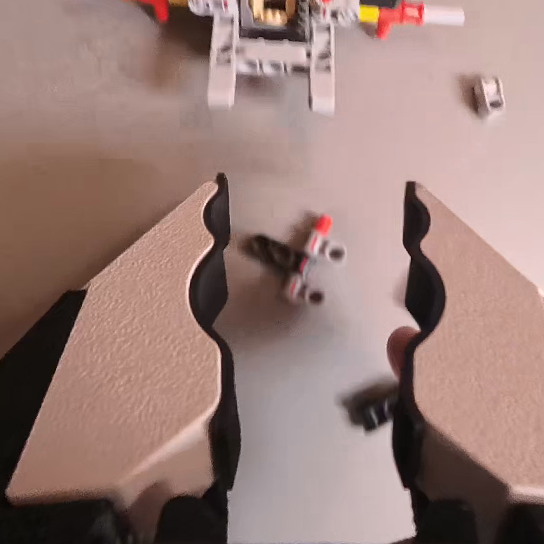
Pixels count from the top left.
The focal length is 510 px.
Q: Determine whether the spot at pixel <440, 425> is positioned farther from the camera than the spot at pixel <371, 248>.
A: Nope.
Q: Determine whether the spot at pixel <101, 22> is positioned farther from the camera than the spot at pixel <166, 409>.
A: Yep.
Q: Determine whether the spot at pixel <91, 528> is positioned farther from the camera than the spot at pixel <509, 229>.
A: Nope.
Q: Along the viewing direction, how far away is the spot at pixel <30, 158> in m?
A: Around 0.182 meters.
